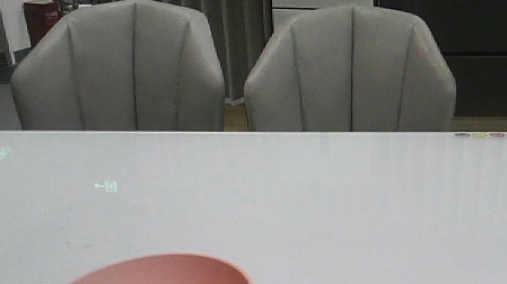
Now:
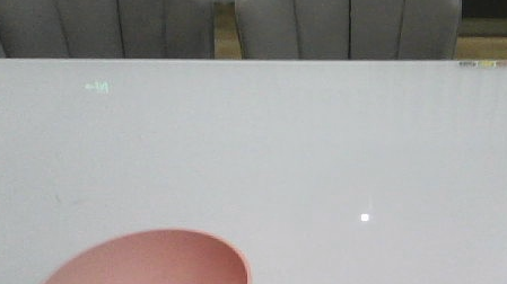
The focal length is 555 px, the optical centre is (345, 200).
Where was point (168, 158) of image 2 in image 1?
[176, 210]
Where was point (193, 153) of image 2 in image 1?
[200, 206]
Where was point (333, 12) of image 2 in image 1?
[336, 98]
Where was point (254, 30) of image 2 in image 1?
[262, 112]
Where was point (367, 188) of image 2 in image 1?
[367, 235]
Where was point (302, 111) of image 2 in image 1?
[305, 172]
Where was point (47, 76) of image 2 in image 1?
[66, 144]
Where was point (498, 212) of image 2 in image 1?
[495, 255]
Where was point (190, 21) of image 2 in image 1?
[202, 105]
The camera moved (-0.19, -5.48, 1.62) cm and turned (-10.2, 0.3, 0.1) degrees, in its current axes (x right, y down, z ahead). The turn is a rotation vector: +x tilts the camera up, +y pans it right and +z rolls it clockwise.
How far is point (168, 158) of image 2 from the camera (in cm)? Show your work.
Same point in image 1: (176, 210)
Lens distortion: small
Corrected for the turn = (176, 210) rotated by (10.2, -0.3, -0.1) degrees = (171, 111)
Disparity in y = 111 - 158 = -47 px
Pixels from centre = 111 - 200 = -89 px
Depth = (focal length * move down - pixels from centre * move ahead) / disparity = (555 * (-5.48) - (-89) * 1.62) / (-47) = (-3041.4 - (-144.18)) / (-47) = -2897.22 / (-47) = 61.6 cm
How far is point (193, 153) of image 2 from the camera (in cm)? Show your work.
Same point in image 1: (200, 206)
Lens distortion: small
Corrected for the turn = (200, 206) rotated by (10.2, -0.3, -0.1) degrees = (195, 107)
Disparity in y = 107 - 153 = -46 px
Pixels from centre = 107 - 200 = -93 px
Depth = (focal length * move down - pixels from centre * move ahead) / disparity = (555 * (-5.48) - (-93) * 1.62) / (-46) = (-3041.4 - (-150.66)) / (-46) = -2890.74 / (-46) = 62.8 cm
